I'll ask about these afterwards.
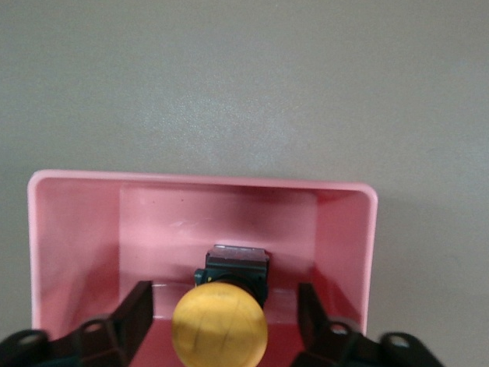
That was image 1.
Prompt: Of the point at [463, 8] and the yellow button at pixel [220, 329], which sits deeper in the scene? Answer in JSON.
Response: {"answer": "point at [463, 8]"}

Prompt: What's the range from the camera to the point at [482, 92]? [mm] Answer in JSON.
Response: {"answer_mm": 187}

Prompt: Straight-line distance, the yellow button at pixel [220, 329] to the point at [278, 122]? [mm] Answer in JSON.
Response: {"answer_mm": 124}

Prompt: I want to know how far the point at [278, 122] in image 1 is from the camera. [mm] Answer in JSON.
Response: {"answer_mm": 190}

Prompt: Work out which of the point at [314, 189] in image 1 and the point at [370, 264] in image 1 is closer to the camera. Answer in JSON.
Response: {"answer": "point at [370, 264] in image 1"}

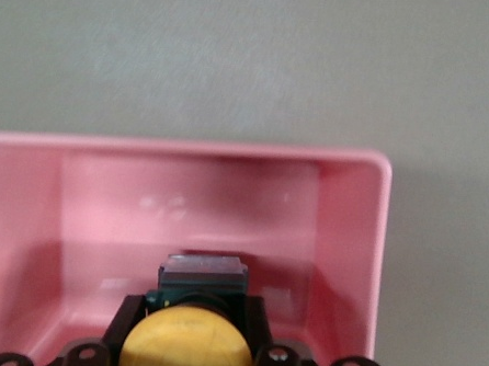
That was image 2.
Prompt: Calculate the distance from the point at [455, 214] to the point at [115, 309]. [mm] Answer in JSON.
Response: {"answer_mm": 179}

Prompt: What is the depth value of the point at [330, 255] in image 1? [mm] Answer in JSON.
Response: {"answer_mm": 170}

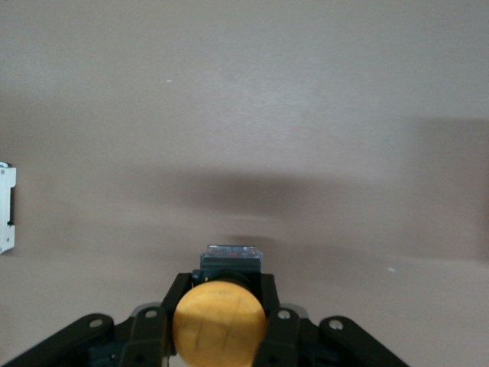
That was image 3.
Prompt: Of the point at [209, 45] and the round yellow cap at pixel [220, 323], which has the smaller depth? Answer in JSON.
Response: {"answer": "round yellow cap at pixel [220, 323]"}

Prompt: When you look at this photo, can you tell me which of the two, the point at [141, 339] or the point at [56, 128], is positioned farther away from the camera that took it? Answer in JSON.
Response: {"answer": "point at [56, 128]"}

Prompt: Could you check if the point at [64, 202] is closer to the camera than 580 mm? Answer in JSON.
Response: {"answer": true}

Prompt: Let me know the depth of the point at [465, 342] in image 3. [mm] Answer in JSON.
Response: {"answer_mm": 247}

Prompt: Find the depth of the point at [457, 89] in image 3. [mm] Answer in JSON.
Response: {"answer_mm": 219}

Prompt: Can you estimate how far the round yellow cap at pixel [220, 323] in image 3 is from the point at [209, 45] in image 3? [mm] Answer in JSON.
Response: {"answer_mm": 197}

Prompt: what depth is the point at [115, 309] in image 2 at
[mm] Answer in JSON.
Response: {"answer_mm": 217}

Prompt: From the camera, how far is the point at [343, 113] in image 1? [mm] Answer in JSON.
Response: {"answer_mm": 189}

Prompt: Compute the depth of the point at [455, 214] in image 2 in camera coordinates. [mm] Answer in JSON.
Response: {"answer_mm": 217}

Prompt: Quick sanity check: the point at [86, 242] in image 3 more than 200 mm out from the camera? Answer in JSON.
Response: {"answer": true}

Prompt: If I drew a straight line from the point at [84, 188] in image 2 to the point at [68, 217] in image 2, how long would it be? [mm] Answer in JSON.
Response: {"answer_mm": 17}

